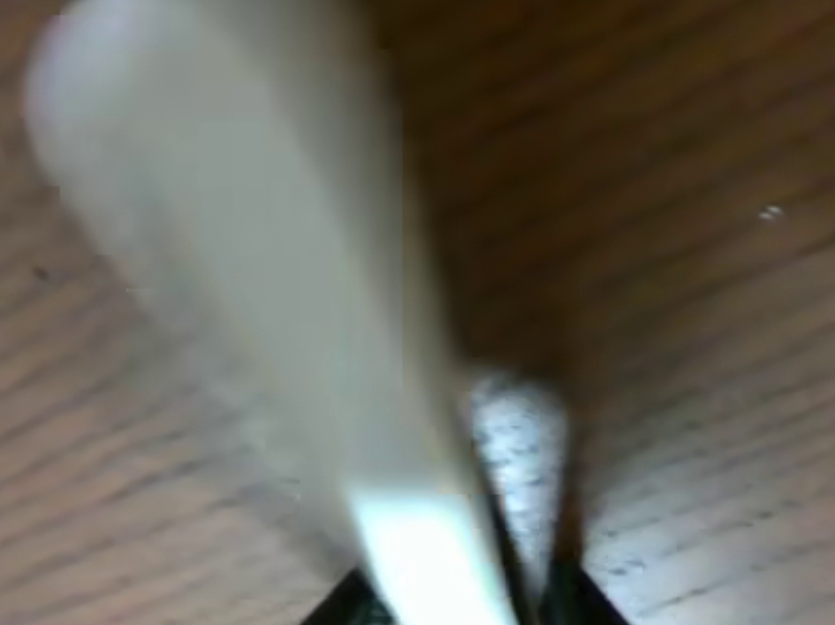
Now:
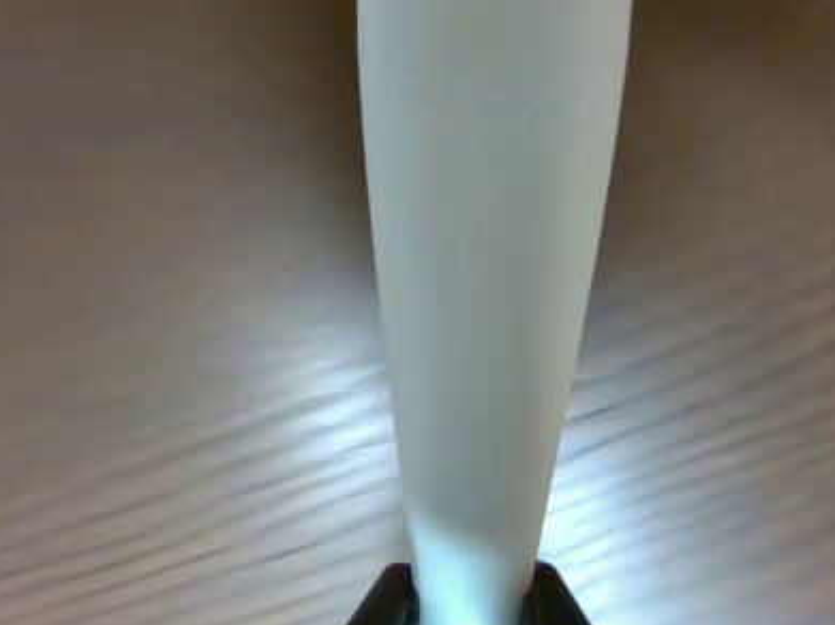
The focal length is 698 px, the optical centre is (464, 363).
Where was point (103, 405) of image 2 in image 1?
out of view
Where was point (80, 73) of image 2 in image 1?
out of view
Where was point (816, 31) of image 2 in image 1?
out of view
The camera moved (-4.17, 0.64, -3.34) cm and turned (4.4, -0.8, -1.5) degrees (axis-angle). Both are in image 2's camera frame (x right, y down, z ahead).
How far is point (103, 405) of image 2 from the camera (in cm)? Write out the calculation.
In image 1: out of view, so can't triangulate
Depth ≈ 12.0 cm
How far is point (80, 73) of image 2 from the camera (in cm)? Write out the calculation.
In image 1: out of view, so can't triangulate
Depth ≈ 9.6 cm
